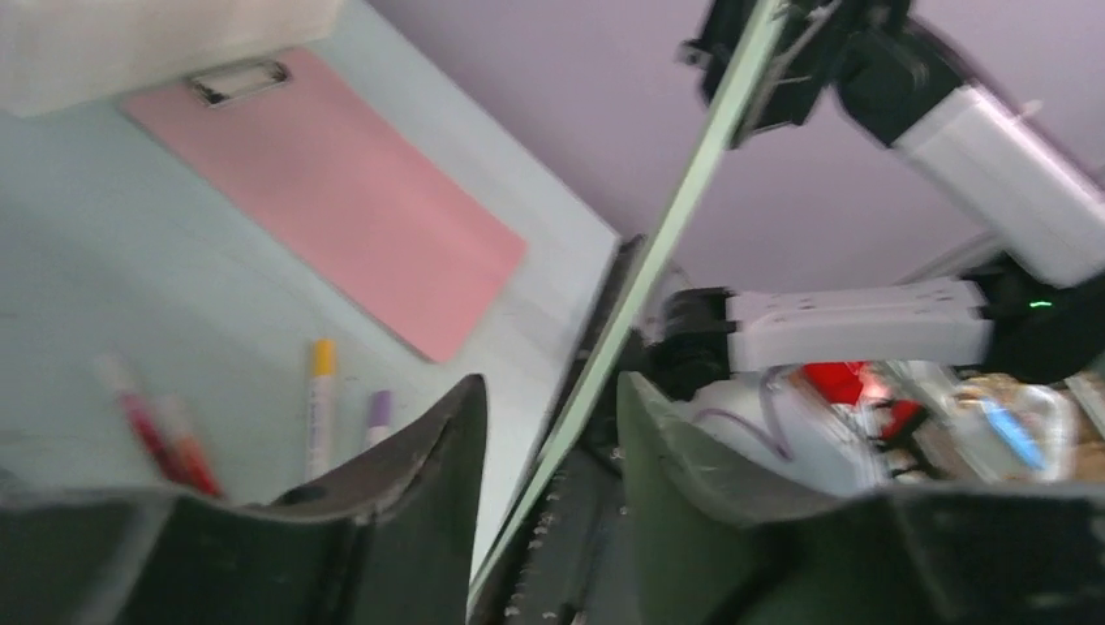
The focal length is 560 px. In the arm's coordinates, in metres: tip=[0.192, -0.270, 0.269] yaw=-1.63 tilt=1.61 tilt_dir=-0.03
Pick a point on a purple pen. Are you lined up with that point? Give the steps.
Purple pen: pixel (381, 422)
Spot straight below the gripper: (262, 606)
Gap right in the picture ≈ 0.038 m
Gap up in the picture ≈ 0.125 m
Picture right, in the arm's axes = (cos(yaw), sin(yaw)) = (cos(-1.63), sin(-1.63)) = (-0.059, -0.998)
Picture up, in the arm's axes = (-sin(yaw), cos(yaw)) = (0.998, -0.059)
Move = gap right * picture right + gap up * picture up = 0.038 * (-0.059, -0.998) + 0.125 * (0.998, -0.059) = (0.123, -0.045) m
New position = tip + move = (0.192, -0.270) + (0.123, -0.045) = (0.315, -0.315) m
Distance to move = sqrt(0.123^2 + (-0.045)^2) = 0.131 m
Lined up (within 0.02 m)? 0.131 >= 0.02, so no
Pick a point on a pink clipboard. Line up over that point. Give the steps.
Pink clipboard: pixel (297, 150)
Spot straight below the gripper: (262, 606)
Gap right in the picture ≈ -0.093 m (as if seen from straight overhead; perspective puts the point's pixel right of the landing spot)
Gap up in the picture ≈ 0.357 m
Picture right, in the arm's axes = (cos(yaw), sin(yaw)) = (cos(-1.63), sin(-1.63)) = (-0.059, -0.998)
Picture up, in the arm's axes = (-sin(yaw), cos(yaw)) = (0.998, -0.059)
Move = gap right * picture right + gap up * picture up = -0.093 * (-0.059, -0.998) + 0.357 * (0.998, -0.059) = (0.362, 0.072) m
New position = tip + move = (0.192, -0.270) + (0.362, 0.072) = (0.554, -0.198) m
Distance to move = sqrt(0.362^2 + 0.072^2) = 0.369 m
Lined up already (within 0.02 m)? 0.369 >= 0.02, so no
